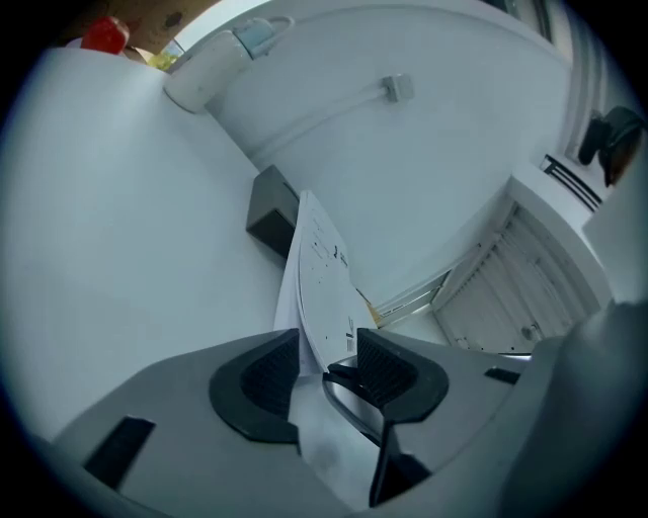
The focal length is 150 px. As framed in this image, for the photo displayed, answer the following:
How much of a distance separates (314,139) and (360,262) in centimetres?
73.2

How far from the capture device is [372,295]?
1497 mm

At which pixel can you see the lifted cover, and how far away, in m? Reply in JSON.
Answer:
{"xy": [322, 294], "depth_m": 0.193}

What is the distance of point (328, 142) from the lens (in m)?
0.403

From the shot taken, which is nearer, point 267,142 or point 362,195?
point 267,142

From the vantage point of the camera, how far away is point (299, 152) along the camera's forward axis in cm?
40.4

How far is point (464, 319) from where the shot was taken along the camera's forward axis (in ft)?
9.658

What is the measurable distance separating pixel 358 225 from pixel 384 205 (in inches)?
5.79

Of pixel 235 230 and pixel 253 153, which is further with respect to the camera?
pixel 253 153

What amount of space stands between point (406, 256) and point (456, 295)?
341.9 centimetres

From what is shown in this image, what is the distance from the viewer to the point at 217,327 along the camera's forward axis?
0.300 ft

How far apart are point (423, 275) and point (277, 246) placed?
1854mm

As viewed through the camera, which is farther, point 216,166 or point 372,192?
point 372,192

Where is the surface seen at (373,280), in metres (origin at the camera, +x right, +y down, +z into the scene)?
(0.381, 0.198, 1.218)

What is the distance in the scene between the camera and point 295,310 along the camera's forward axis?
0.137 m

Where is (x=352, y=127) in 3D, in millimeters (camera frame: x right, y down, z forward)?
(80, -398, 385)

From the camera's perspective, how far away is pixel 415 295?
10.523 ft

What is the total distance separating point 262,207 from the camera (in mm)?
179
